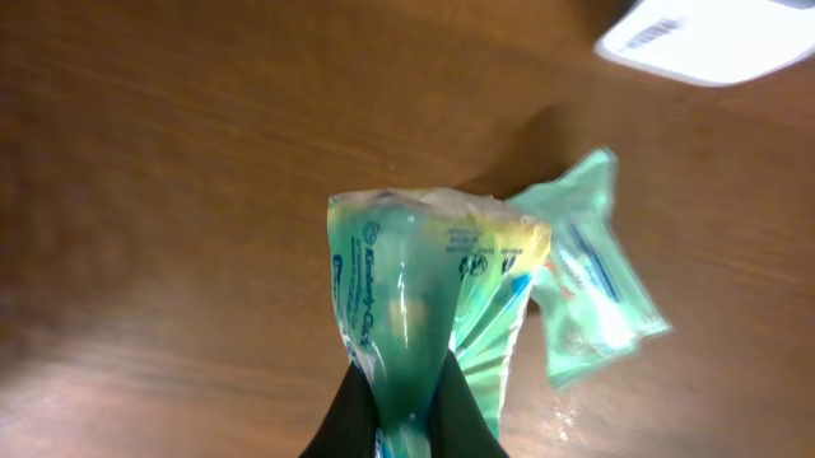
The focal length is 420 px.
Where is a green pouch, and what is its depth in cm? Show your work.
Pixel: (601, 316)
Opposite edges: (554, 181), (612, 360)
Size in the image = √((612 - 554)² + (360 - 181)²) = 188 px
True size ≈ 11.8 cm
Distance = focal length × true size / size in the image = 420 × 11.8 / 188 = 26.4 cm
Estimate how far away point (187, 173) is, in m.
0.258
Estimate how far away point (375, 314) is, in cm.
7.6
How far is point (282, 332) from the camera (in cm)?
27.6
